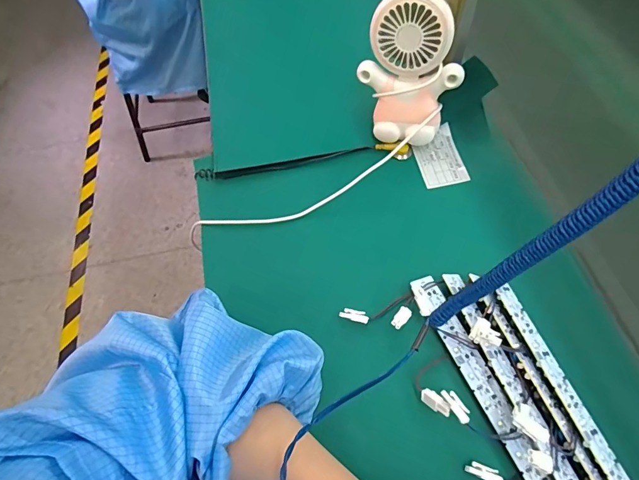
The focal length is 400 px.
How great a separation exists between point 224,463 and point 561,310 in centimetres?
31.7

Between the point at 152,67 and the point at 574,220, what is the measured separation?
1.323 m

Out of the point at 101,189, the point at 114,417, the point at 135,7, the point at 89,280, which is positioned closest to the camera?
the point at 114,417

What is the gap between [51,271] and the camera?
4.386 ft

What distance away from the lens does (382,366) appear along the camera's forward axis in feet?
1.127

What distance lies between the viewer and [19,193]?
1543 millimetres

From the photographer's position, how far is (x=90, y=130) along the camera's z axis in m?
1.693

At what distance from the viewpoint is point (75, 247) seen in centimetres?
136.2

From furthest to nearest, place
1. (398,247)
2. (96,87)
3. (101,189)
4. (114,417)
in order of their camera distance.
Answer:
(96,87)
(101,189)
(398,247)
(114,417)

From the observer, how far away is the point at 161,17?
1.085 metres

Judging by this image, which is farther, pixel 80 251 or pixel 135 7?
pixel 80 251

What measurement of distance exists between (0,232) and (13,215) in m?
0.076

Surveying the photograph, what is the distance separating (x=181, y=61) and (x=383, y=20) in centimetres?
100.4

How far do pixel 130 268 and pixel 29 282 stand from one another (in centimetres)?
33.1

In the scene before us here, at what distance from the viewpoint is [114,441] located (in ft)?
0.734

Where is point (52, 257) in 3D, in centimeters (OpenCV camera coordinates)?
(-91.9, 6.6, 138.0)

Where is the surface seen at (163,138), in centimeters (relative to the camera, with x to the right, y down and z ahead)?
(-59.7, -38.5, 155.5)

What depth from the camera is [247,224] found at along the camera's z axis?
16.92 inches

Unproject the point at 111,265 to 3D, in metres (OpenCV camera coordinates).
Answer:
(-0.695, 0.089, 1.339)

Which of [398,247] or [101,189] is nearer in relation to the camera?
[398,247]

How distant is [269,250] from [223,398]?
0.176 metres

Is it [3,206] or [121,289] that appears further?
[3,206]

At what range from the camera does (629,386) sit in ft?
1.066
